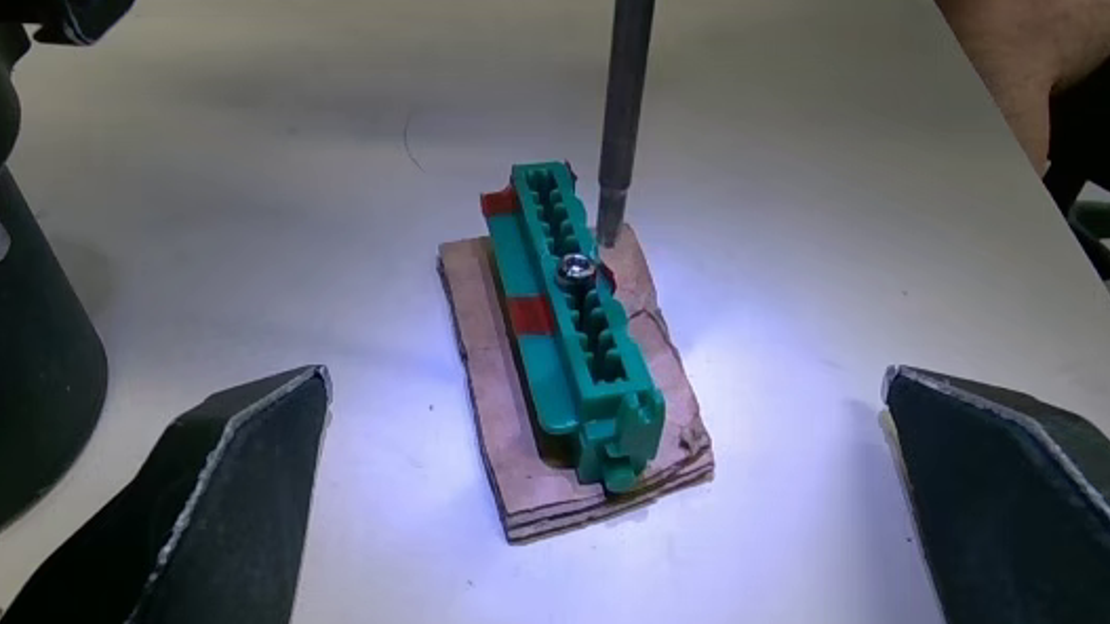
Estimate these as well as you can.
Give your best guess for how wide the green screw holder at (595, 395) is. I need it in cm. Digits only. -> 1.4
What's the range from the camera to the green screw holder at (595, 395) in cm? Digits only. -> 9.0
